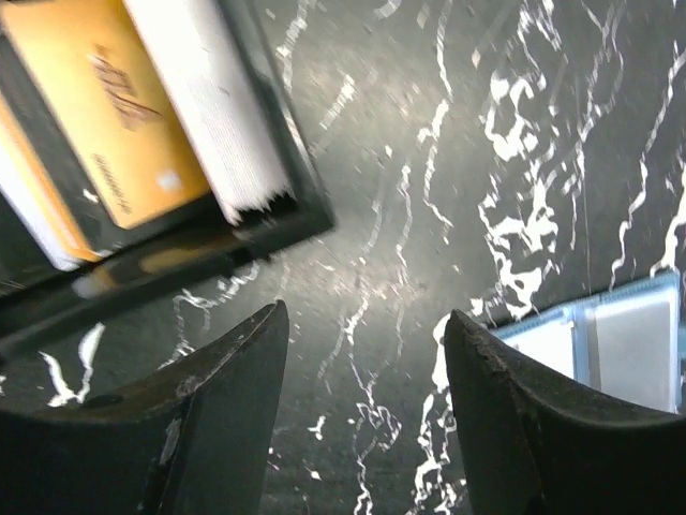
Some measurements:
What's the distance from my viewpoint to the black box at (293, 208)? Use a full sentence. -> The distance from the camera to the black box at (293, 208) comes out to 6.6 inches.
Please compare the spot at pixel (12, 386) and the credit cards at (106, 129) and say which is nearer to the camera. Use a full sentence. -> Between the spot at pixel (12, 386) and the credit cards at (106, 129), the one more in the foreground is the credit cards at (106, 129).
Not the pixel distance, the real one: how far is the black box at (293, 208) from the credit cards at (106, 129)? Use a full sentence. -> In the real scene, the black box at (293, 208) and the credit cards at (106, 129) are separated by 3.4 inches, point to point.
